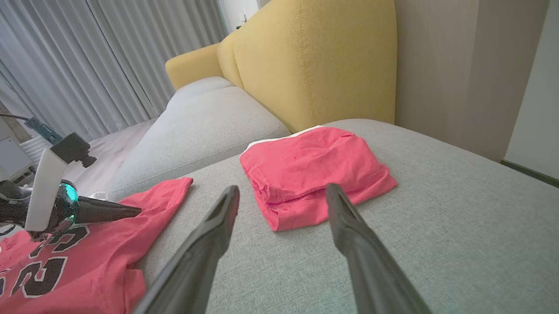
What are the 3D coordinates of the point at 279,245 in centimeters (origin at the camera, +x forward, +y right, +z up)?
(22.0, -0.1, -7.3)

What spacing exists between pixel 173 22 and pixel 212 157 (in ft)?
10.66

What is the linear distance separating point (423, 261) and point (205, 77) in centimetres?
279.9

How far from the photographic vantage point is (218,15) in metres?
2.95

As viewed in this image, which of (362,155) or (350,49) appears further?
(350,49)

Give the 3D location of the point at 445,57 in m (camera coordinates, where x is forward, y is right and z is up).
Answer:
(0.495, 0.393, 0.278)

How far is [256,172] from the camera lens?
294 mm

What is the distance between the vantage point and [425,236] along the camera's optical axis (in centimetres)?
19.9

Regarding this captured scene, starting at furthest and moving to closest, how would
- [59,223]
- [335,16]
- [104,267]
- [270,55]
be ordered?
1. [270,55]
2. [335,16]
3. [59,223]
4. [104,267]

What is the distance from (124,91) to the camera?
2.97 meters

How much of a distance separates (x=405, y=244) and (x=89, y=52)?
12.883ft

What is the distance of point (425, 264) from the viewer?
17.9 centimetres

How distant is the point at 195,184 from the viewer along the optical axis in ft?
1.22

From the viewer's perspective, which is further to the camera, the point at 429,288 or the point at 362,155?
the point at 362,155

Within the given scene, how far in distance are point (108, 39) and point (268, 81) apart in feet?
10.44

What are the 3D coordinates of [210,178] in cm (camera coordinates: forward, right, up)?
(37.9, -12.2, -0.6)

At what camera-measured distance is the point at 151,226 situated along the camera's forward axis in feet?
0.86

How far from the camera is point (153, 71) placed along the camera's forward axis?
2.98 metres

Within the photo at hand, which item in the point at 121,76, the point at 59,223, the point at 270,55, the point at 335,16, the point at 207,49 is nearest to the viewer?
the point at 59,223

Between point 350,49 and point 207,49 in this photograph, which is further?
point 207,49

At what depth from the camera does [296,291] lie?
0.18 metres

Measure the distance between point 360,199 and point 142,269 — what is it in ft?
0.82

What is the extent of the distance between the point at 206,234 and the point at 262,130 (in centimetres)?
57.9
